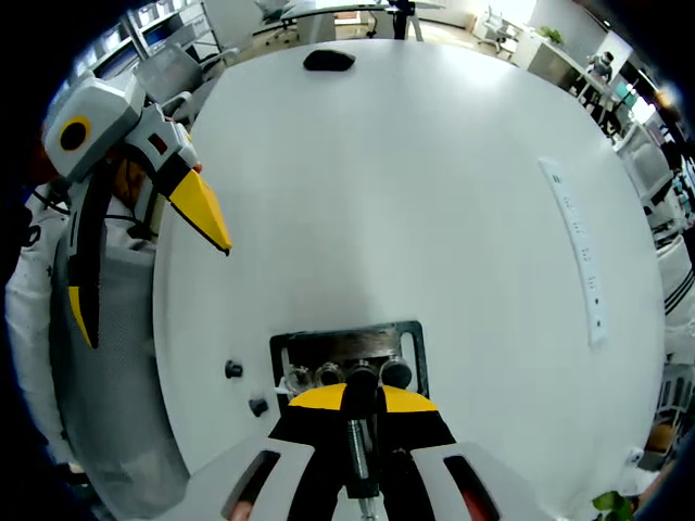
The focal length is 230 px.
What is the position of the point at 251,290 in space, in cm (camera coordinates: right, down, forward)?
(-10.4, 1.2, 20.8)

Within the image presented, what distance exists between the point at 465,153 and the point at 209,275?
0.339m

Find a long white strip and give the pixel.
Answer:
[576,244]

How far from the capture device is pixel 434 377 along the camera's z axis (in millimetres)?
191

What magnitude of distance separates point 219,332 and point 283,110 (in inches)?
12.30

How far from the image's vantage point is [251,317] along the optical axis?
203mm

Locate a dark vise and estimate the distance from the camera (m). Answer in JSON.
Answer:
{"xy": [349, 341], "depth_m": 0.156}

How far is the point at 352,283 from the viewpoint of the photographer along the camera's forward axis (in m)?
0.209

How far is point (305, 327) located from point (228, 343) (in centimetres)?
8.4

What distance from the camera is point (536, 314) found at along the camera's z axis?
0.662 feet

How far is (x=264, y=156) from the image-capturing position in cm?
24.2

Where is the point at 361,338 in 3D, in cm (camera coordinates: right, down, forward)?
(0.2, 4.2, 15.7)

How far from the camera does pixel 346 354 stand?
6.03 inches

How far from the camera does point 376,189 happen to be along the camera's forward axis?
0.230 meters

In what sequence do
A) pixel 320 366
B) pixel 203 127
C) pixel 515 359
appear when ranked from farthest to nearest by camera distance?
1. pixel 203 127
2. pixel 515 359
3. pixel 320 366

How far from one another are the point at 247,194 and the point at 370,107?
0.677 ft

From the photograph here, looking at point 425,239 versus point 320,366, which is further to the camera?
point 425,239

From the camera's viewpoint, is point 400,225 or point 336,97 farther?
point 336,97

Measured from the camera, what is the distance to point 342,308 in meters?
0.205
